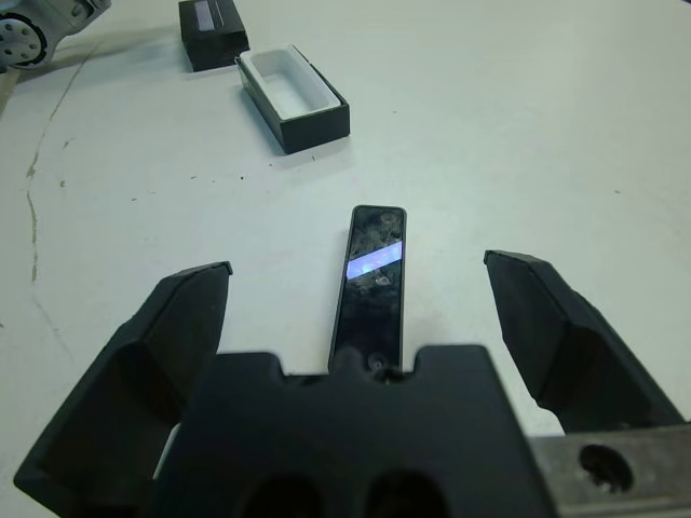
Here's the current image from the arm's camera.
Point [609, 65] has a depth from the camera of 283 mm.
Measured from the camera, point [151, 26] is 354 mm away.
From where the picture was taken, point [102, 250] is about 175 mm away.
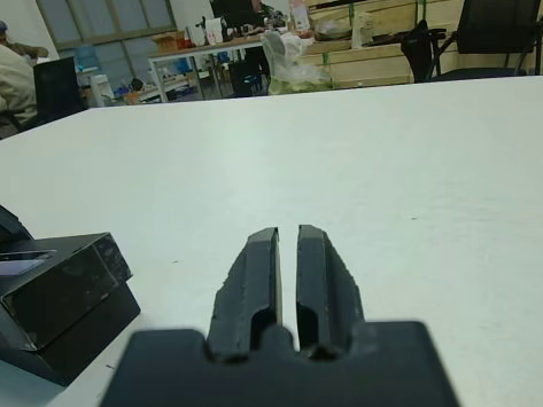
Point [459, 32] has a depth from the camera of 2072 mm.
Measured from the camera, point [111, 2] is 4511 mm away.
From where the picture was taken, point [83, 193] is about 378 mm away.
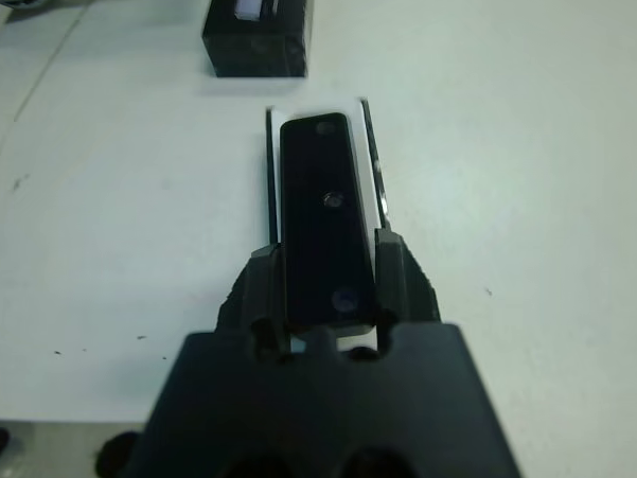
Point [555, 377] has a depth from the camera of 123 mm.
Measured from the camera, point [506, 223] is 151 mm away.
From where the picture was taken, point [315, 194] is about 126 mm away.
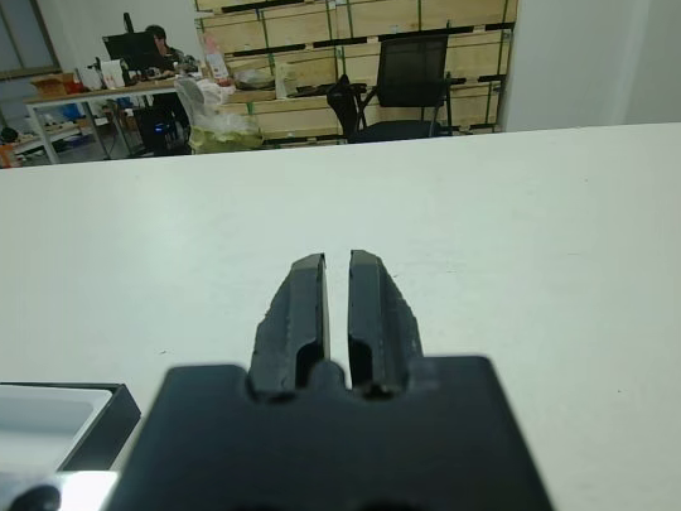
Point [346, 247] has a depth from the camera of 311 mm.
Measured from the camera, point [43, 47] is 4238 mm away.
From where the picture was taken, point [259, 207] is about 412 mm away.
